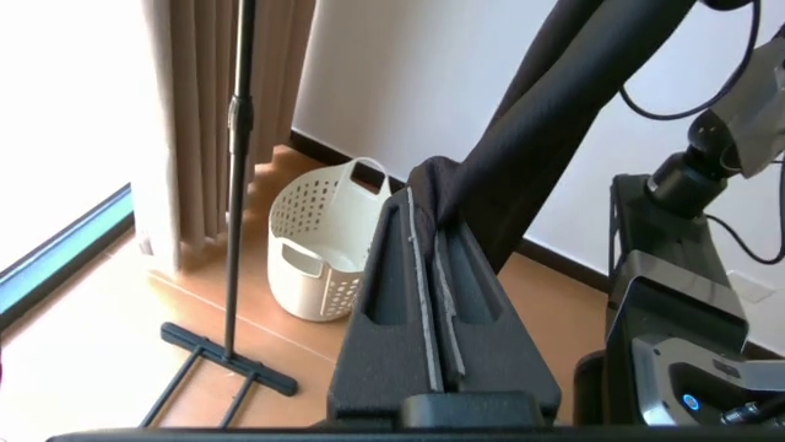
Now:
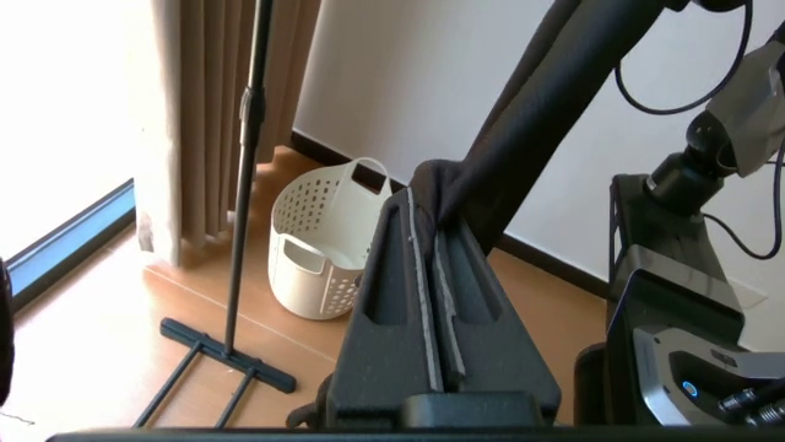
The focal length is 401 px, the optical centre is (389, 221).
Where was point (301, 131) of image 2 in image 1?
[300, 131]
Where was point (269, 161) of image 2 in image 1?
[268, 161]
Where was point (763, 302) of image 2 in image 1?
[771, 296]
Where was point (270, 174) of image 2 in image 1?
[269, 175]
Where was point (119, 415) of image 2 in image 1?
[123, 417]
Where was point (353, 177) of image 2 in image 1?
[353, 177]
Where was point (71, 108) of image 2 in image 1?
[66, 114]
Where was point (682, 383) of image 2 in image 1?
[683, 397]
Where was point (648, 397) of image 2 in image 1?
[646, 411]
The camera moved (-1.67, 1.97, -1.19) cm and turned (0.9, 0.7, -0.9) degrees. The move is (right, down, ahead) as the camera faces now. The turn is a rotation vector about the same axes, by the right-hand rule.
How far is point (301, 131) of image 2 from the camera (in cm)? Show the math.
Match in image 1: (300, 131)
Lens distortion: small
Corrected for the turn = (300, 131) rotated by (-0.9, -0.7, 0.9) degrees = (297, 136)
Shift in y = 136 - 131 = 5 px, too small to triangulate
Depth by eye ≈ 177.6 cm
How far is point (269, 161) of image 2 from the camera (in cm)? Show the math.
Match in image 1: (268, 161)
Lens distortion: small
Corrected for the turn = (268, 161) rotated by (-0.9, -0.7, 0.9) degrees = (264, 165)
Shift in x = 264 - 269 = -5 px, too small to triangulate
Depth by eye ≈ 166.6 cm
